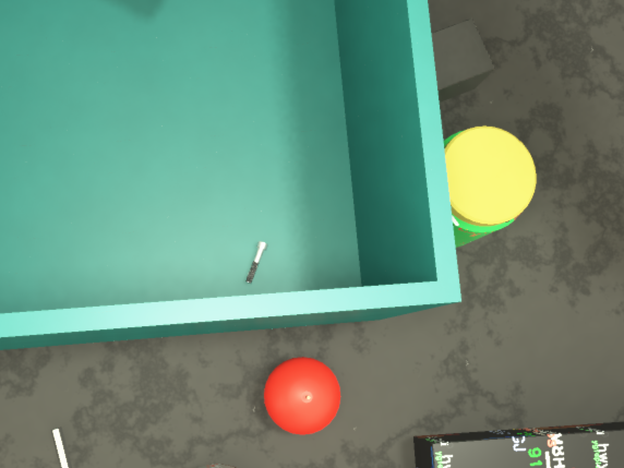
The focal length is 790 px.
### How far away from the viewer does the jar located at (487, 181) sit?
59.3 cm.

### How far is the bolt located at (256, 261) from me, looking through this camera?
66.7 cm.

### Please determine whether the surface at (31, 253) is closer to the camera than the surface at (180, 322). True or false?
False.

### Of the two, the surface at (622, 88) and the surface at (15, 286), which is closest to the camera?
The surface at (15, 286).

